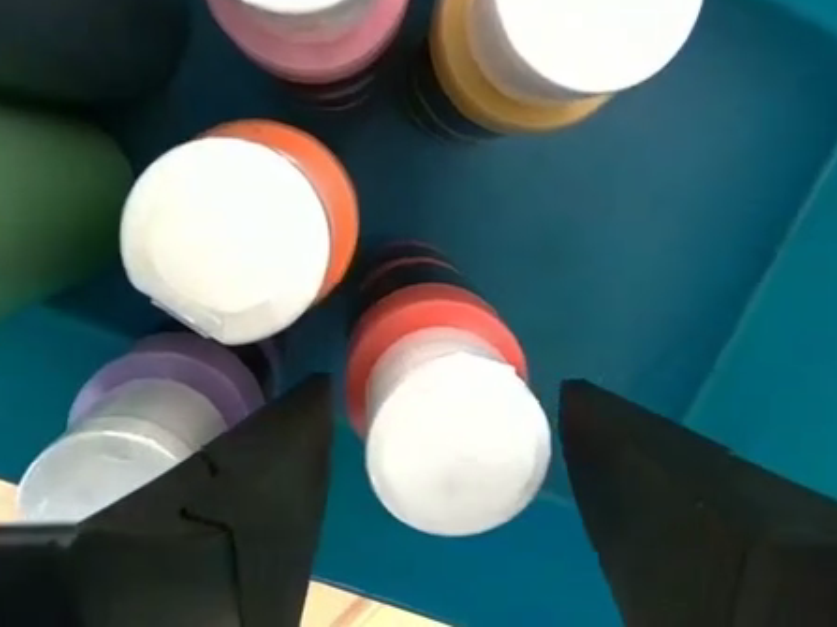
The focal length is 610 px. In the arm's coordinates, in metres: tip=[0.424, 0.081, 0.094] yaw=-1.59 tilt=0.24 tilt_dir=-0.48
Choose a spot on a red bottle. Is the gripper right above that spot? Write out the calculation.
Red bottle: at (435, 393)
Where the gripper would land: (448, 401)
Offset right in the image ≈ -0.006 m
Offset up in the image ≈ 0.009 m
Image right, in the arm's axes = (cos(yaw), sin(yaw)) = (cos(-1.59), sin(-1.59)) = (-0.019, -1.000)
Image up, in the arm's axes = (-sin(yaw), cos(yaw)) = (1.000, -0.019)
Move = offset right × image right + offset up × image up = -0.006 × (-0.019, -1.000) + 0.009 × (1.000, -0.019) = (0.009, 0.006) m
New position = tip + move = (0.424, 0.081) + (0.009, 0.006) = (0.433, 0.087) m
Length of the move = √(0.009² + 0.006²) = 0.011 m
Lined up (within 0.02 m)? 0.011 < 0.02, so yes
